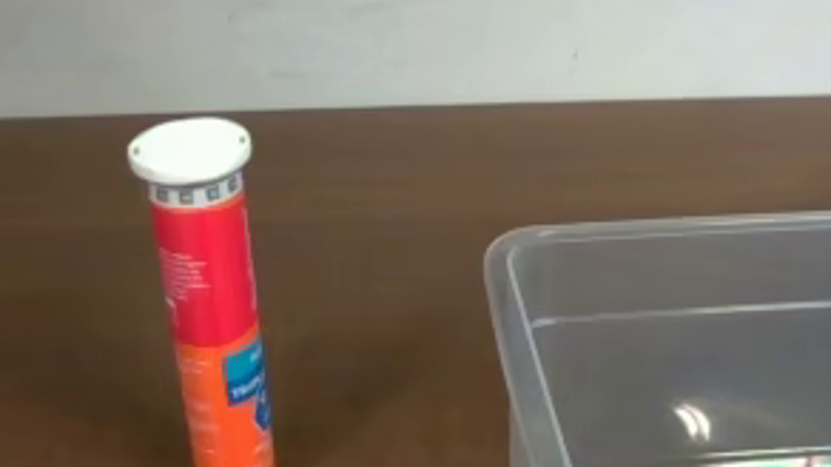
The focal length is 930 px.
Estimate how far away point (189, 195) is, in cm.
25.9
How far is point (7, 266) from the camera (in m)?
0.463
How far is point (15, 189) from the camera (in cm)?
53.2
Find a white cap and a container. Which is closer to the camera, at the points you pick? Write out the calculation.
White cap: at (186, 152), depth ≈ 26.3 cm
Container: at (772, 368), depth ≈ 32.4 cm
Comparison: 26.3 < 32.4
Closer: white cap
